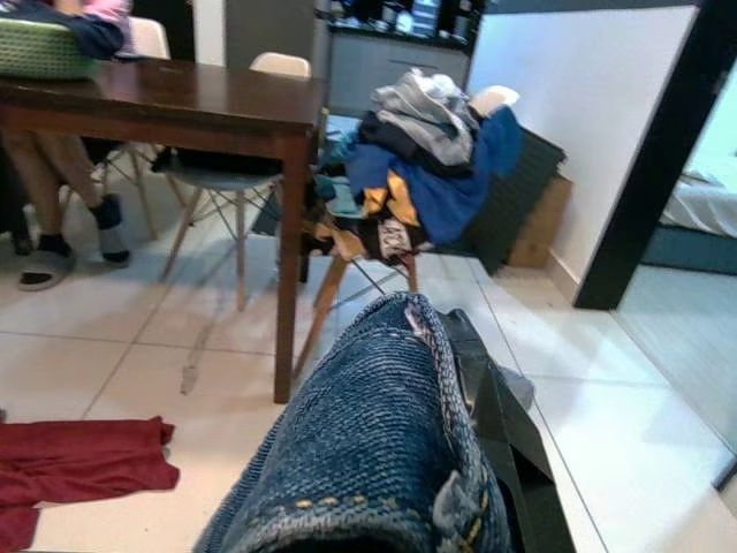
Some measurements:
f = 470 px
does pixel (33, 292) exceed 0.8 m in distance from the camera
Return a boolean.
True
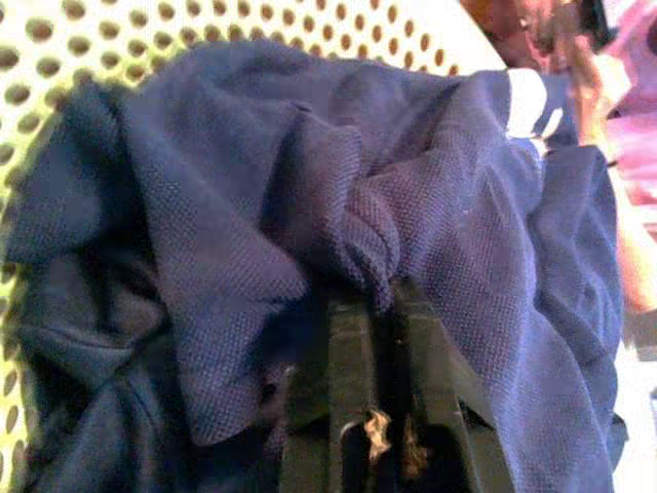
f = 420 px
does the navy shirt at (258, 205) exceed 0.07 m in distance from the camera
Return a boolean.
True
